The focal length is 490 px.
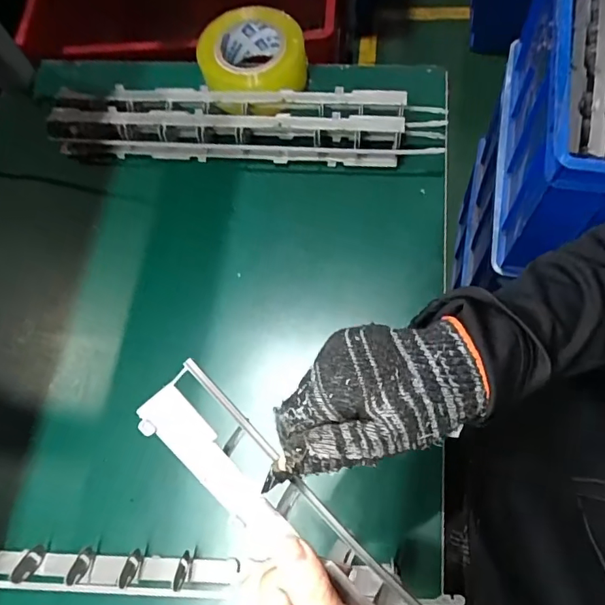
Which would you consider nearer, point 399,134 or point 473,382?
point 473,382

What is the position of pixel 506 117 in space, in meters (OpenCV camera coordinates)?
(0.371, -0.335, 0.884)

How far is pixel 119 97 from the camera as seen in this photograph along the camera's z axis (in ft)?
1.997

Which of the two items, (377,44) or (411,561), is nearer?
(411,561)

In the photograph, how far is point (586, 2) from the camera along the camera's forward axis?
760 millimetres

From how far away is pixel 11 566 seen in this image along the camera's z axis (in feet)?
1.499

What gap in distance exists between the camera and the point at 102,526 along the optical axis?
470 mm

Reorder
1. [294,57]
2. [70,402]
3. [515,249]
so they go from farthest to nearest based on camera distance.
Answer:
[515,249]
[294,57]
[70,402]

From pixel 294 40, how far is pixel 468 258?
0.694 metres

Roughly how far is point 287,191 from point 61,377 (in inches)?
13.20

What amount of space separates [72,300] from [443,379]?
47.3 cm

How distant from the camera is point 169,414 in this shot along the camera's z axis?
23.9 centimetres

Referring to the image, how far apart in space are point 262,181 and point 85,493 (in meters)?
0.398

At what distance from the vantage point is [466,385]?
0.832ft

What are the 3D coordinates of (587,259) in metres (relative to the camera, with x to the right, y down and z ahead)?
(0.176, -0.027, 0.294)

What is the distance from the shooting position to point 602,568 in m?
0.216

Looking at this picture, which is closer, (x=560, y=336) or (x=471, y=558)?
(x=560, y=336)

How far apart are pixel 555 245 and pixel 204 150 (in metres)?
0.517

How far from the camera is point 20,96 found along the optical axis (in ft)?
2.239

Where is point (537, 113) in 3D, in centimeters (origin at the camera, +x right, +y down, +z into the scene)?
(35.0, -28.1, 72.3)

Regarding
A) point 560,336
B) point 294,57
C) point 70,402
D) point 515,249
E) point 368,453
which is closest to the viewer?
point 368,453

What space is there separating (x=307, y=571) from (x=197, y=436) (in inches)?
3.37

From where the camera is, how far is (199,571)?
0.437m
